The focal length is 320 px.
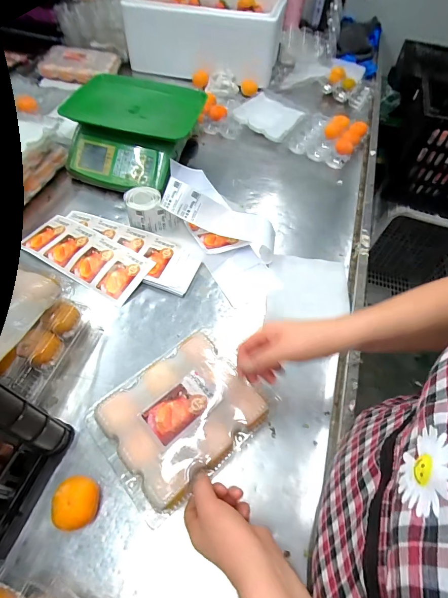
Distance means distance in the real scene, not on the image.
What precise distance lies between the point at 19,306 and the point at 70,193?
0.443 m

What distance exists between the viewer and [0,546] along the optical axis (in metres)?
0.376

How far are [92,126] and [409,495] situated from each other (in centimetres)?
81.6

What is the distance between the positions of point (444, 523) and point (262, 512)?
0.307 metres

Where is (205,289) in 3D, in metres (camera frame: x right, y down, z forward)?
(-0.035, -0.018, 0.609)

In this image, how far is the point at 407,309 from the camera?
0.372 meters

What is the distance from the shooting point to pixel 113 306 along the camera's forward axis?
1.884 feet

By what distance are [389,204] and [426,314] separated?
963 mm

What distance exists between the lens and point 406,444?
223 mm

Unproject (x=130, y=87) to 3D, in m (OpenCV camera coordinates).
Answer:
(-0.229, -0.518, 0.790)

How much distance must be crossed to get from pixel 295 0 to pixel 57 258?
1.366 meters

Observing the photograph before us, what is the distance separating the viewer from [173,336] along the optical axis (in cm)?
54.7

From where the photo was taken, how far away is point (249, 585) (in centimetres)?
28.3

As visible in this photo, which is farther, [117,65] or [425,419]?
[117,65]

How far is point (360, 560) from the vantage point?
25.8cm

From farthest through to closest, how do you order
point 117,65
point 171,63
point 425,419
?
1. point 171,63
2. point 117,65
3. point 425,419

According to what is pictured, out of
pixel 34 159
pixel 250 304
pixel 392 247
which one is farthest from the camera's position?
pixel 392 247

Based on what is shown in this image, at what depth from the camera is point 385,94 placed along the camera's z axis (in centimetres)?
120.8

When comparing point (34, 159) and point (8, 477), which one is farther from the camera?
point (34, 159)

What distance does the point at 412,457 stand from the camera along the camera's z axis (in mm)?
206

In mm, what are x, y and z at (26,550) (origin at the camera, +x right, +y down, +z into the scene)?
(-234, 297, 381)

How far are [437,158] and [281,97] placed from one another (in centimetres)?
53.4

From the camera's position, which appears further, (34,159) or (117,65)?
(117,65)
